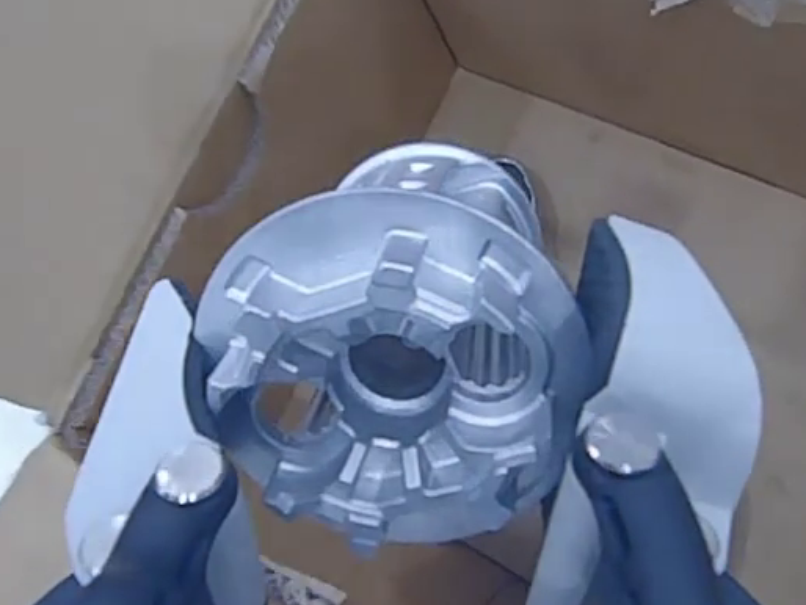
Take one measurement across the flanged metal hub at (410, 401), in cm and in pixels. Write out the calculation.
Real span ~ 5.7 cm
Endpoints: (329, 193), (463, 536)
Span in pixels = sqrt((463 - 329)**2 + (536 - 193)**2) = 368 px
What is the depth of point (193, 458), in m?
0.088
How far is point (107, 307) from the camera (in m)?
0.265
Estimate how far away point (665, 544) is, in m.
0.076
